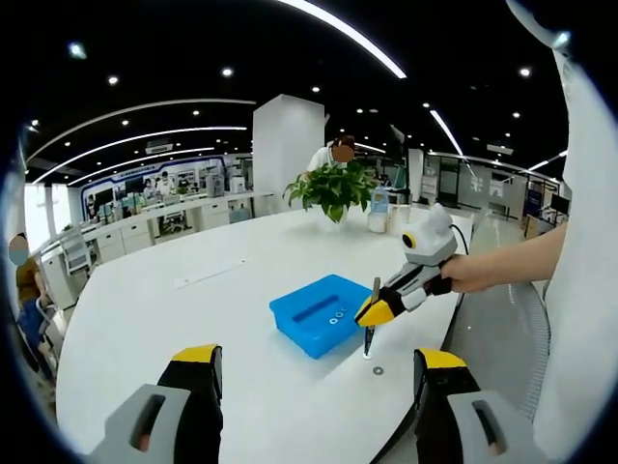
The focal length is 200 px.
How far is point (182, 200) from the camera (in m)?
3.784
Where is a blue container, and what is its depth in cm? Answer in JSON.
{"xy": [316, 314], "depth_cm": 38.8}
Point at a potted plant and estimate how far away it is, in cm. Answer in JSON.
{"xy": [333, 188], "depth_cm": 77.4}
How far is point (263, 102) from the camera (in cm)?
306.6
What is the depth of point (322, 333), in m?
0.272
